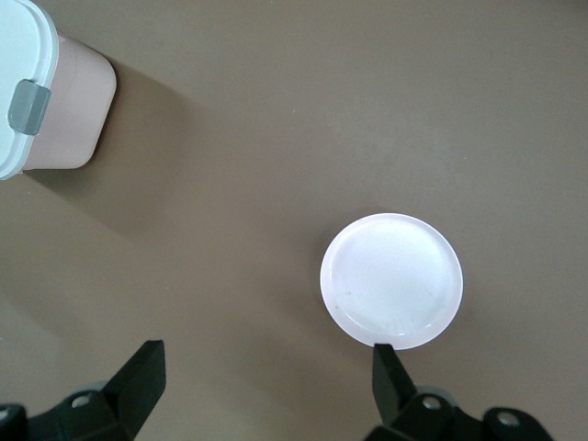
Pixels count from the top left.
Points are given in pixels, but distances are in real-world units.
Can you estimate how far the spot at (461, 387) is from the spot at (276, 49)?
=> 53.6 centimeters.
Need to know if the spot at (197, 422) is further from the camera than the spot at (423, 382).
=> Yes.
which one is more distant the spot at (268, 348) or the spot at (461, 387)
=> The spot at (268, 348).
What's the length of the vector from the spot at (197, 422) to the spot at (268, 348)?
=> 18.7 centimeters.
